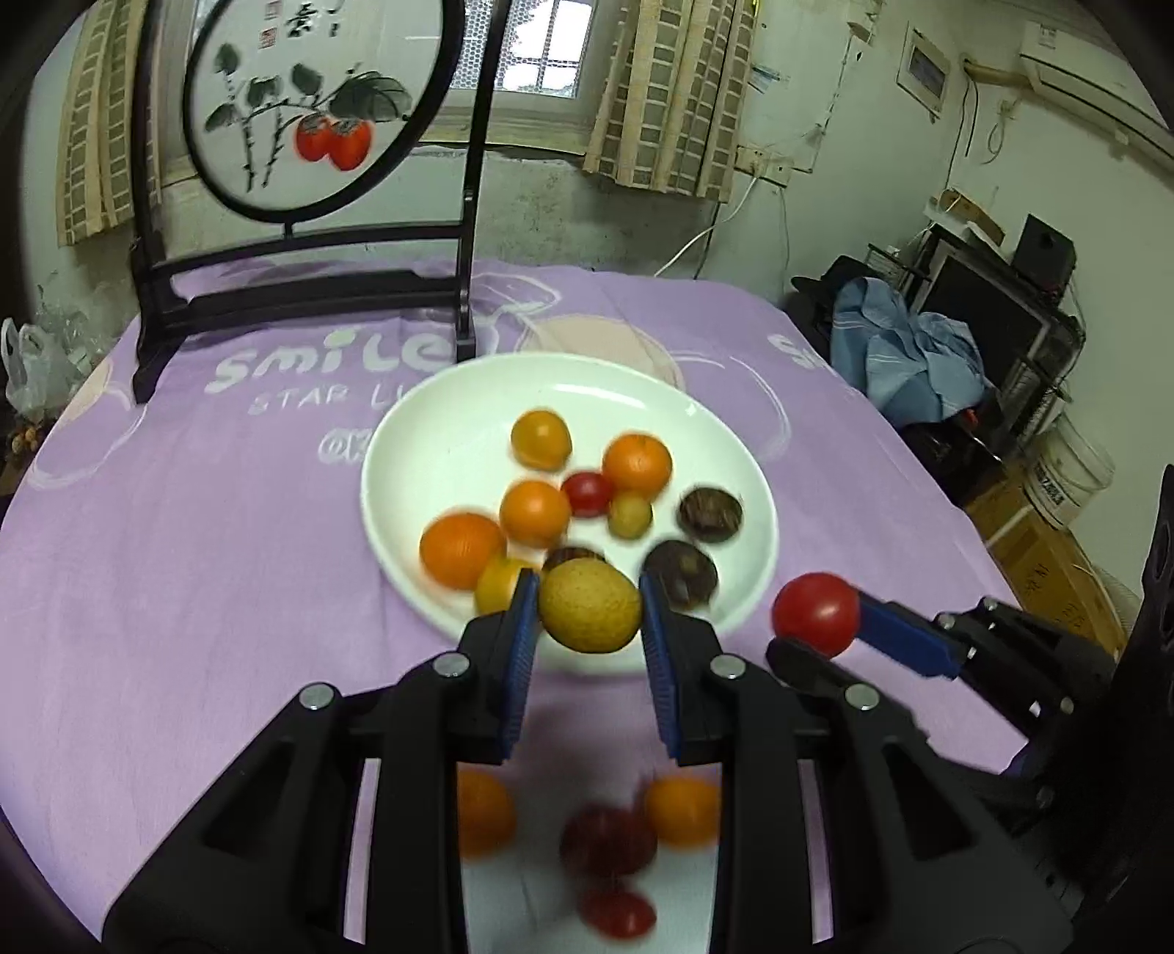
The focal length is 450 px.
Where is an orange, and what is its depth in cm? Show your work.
Location: (458, 544)
Edge pixels: (432, 578), (487, 516)
Span in the image = √((487 − 432)² + (578 − 516)²) = 83 px
Actual span ≈ 4.0 cm
Depth = focal length × actual span ÷ span in the image = 450 × 4.0 ÷ 83 = 21.7 cm
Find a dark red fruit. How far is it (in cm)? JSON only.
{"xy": [605, 842], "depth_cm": 12.6}
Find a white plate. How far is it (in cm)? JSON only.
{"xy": [438, 455], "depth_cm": 28.4}
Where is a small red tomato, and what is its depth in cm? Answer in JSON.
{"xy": [817, 607], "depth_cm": 12.1}
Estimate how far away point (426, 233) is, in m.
0.34
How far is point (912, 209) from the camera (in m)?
1.07
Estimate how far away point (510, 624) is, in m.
0.10
